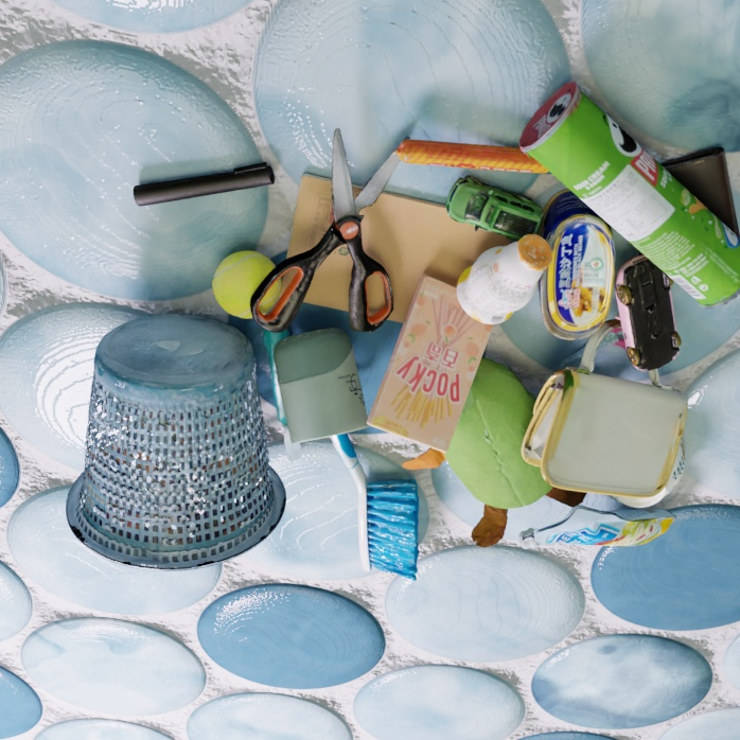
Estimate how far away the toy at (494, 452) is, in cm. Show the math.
Endpoints: (472, 380), (582, 500)
Actual span ≈ 17.9 cm
Span in pixels = sqrt((582 - 472)^2 + (500 - 380)^2) = 163 px
Focal length ≈ 970 px
Distance = focal length * actual span / span in pixels = 970 * 17.9 / 163 = 106.5 cm
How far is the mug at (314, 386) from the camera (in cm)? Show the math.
Endpoints: (308, 331), (329, 437)
Actual span ≈ 11.1 cm
Span in pixels = sqrt((329 - 308)^2 + (437 - 331)^2) = 108 px
Distance = focal length * actual span / span in pixels = 970 * 11.1 / 108 = 99.7 cm
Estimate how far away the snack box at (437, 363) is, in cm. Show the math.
Endpoints: (455, 287), (398, 435)
Actual span ≈ 15.7 cm
Span in pixels = sqrt((455 - 398)^2 + (435 - 287)^2) = 159 px
Distance = focal length * actual span / span in pixels = 970 * 15.7 / 159 = 95.8 cm
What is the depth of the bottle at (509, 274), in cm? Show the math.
Endpoints: (544, 238), (467, 315)
Actual span ≈ 10.1 cm
Span in pixels = sqrt((544 - 467)^2 + (315 - 238)^2) = 109 px
Distance = focal length * actual span / span in pixels = 970 * 10.1 / 109 = 89.9 cm
